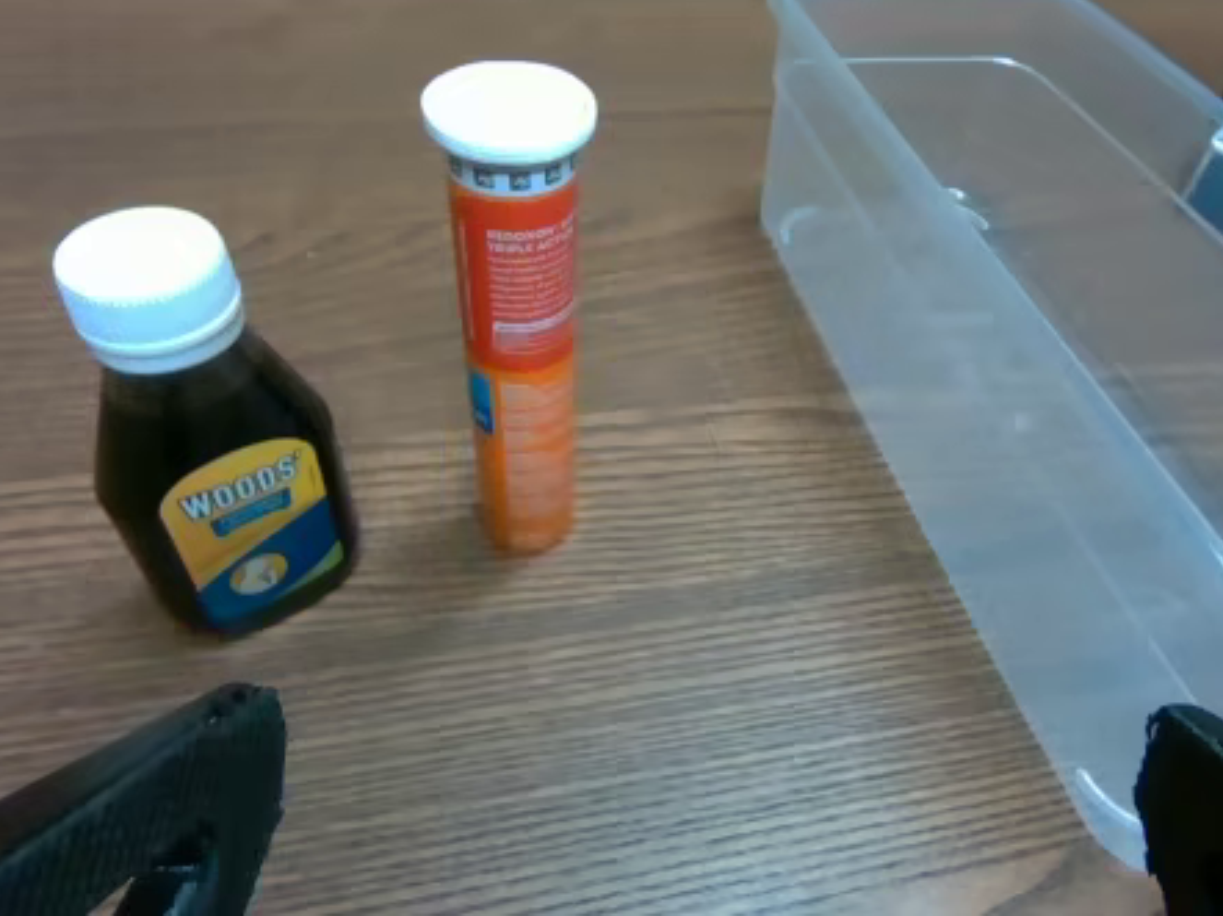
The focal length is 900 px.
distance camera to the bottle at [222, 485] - 7.8 inches
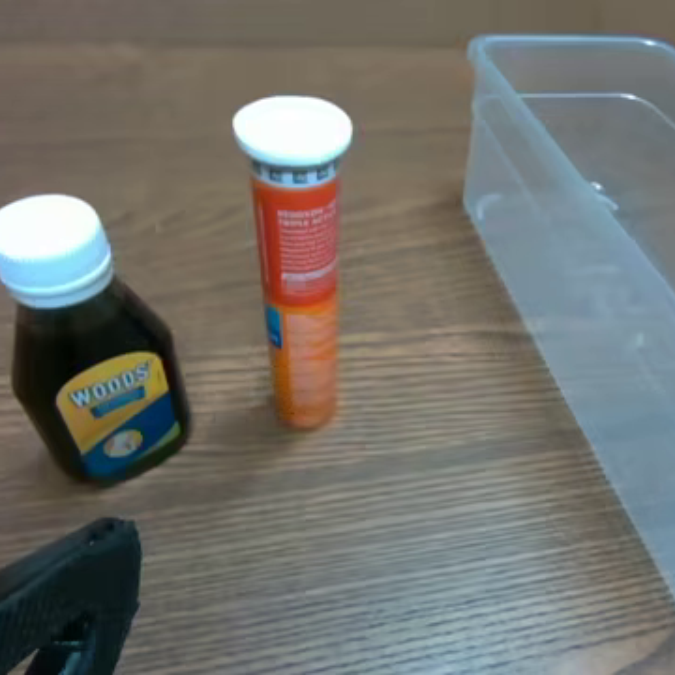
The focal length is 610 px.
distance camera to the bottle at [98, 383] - 7.8 inches
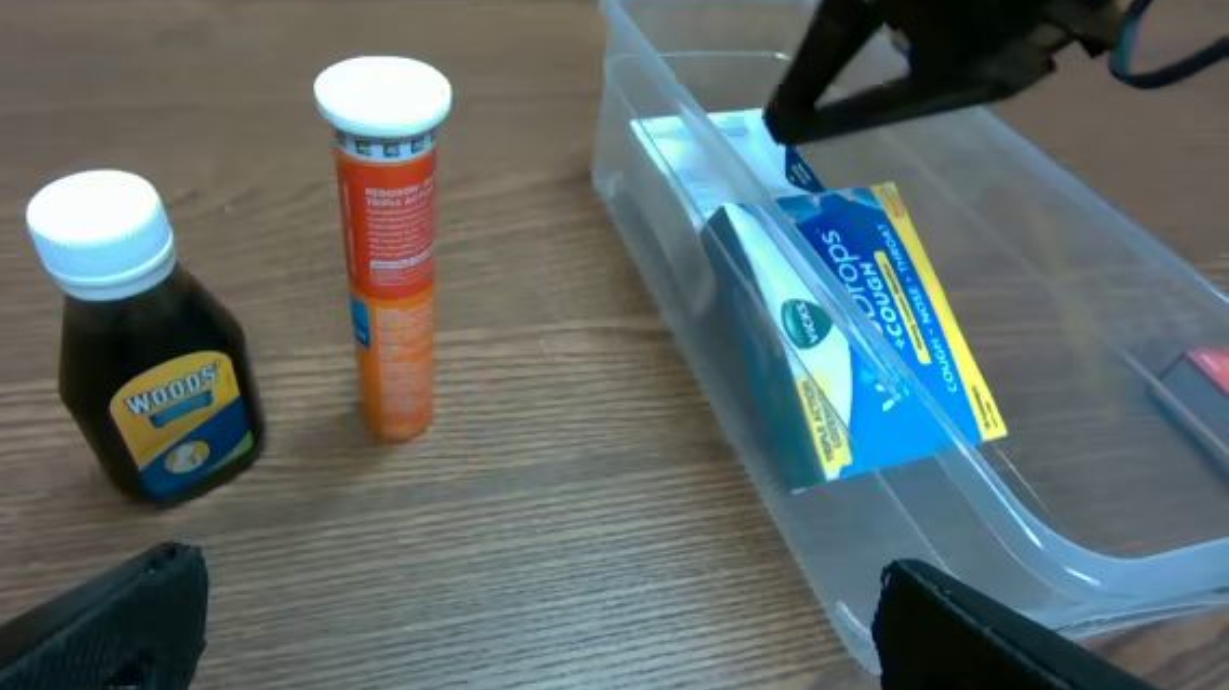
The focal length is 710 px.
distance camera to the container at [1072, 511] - 10.9 inches
